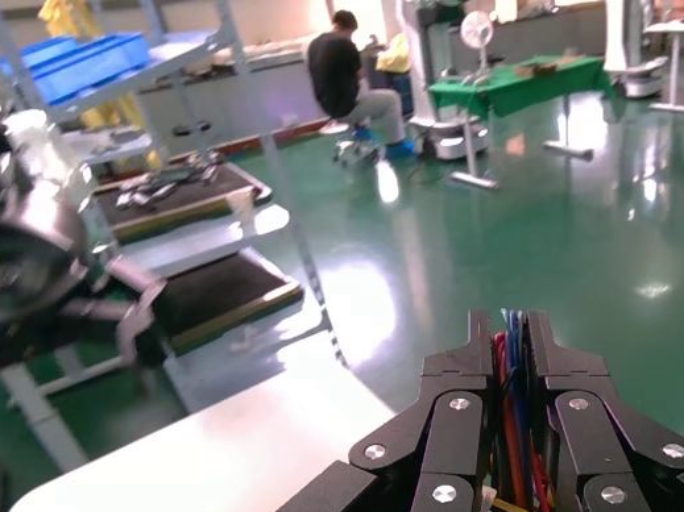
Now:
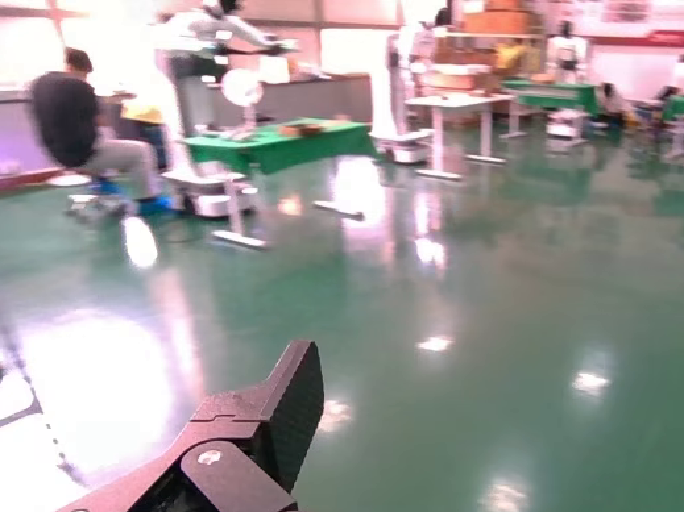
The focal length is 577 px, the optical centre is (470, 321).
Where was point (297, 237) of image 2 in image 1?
[525, 178]
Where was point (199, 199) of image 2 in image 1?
[439, 142]
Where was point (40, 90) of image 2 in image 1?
[313, 51]
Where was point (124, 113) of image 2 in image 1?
[378, 65]
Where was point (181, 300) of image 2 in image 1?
[421, 237]
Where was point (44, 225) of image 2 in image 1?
[316, 169]
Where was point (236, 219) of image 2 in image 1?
[471, 160]
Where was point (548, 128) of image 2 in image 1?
out of view
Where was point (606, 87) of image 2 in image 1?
out of view
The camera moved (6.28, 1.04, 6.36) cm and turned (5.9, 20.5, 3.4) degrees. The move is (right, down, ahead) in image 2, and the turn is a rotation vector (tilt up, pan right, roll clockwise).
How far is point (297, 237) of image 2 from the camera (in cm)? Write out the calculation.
In image 1: (525, 178)
Lens distortion: small
With the camera's turn undone = (525, 178) rotated by (-5.9, -20.5, -3.4) degrees = (309, 240)
Disparity in x = 309 − 297 = 12 px
Pixels from centre = 309 − 470 = -161 px
Depth = (focal length × move right − pixels from centre × move ahead) ÷ disparity = (577 × 6.28 − (-161) × 6.36) ÷ 12 = (3623.56 − (-1023.96)) ÷ 12 = 4647.52 ÷ 12 = 387.3 cm
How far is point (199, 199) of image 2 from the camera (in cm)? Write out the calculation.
In image 1: (439, 142)
Lens distortion: small
With the camera's turn undone = (439, 142) rotated by (-5.9, -20.5, -3.4) degrees = (212, 201)
Disparity in x = 212 − 199 = 13 px
Pixels from centre = 212 − 470 = -258 px
Depth = (focal length × move right − pixels from centre × move ahead) ÷ disparity = (577 × 6.28 − (-258) × 6.36) ÷ 13 = (3623.56 − (-1640.88)) ÷ 13 = 5264.44 ÷ 13 = 405.0 cm
